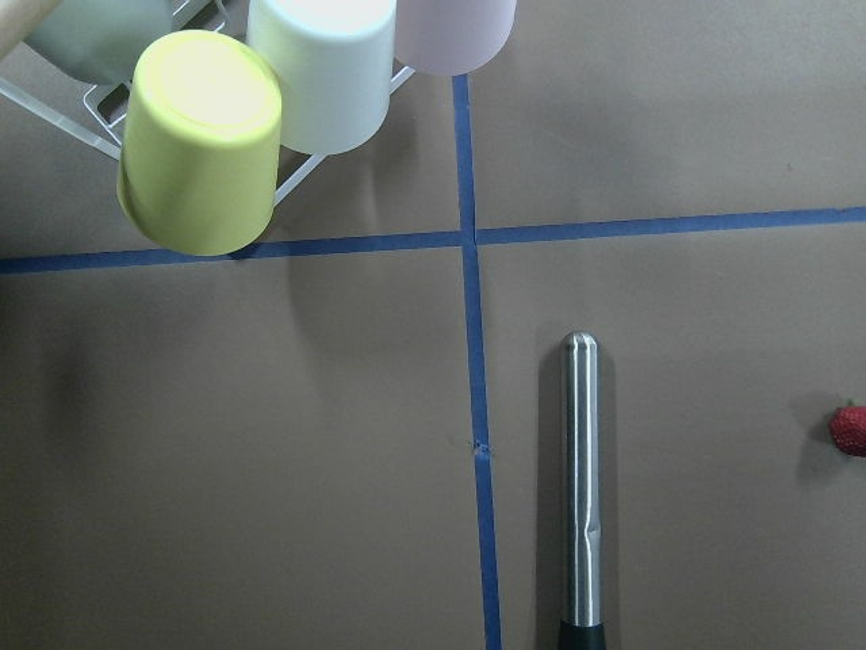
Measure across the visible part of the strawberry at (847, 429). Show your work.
Actual size ≈ 2.8 cm
Edge pixels: (847, 406), (847, 454)
Size in the image = 454 − 406 = 48 px
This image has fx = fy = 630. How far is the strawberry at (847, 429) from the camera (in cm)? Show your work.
Distance from the camera = focal length × actual size / size in the image = 630 × 2.8 / 48 = 36.8 cm
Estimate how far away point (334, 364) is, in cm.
39.7
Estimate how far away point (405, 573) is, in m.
0.392
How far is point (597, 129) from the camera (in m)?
0.399
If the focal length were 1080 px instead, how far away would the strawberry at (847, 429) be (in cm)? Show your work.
Distance from the camera = focal length × actual size / size in the image = 1080 × 2.8 / 48 = 63.0 cm
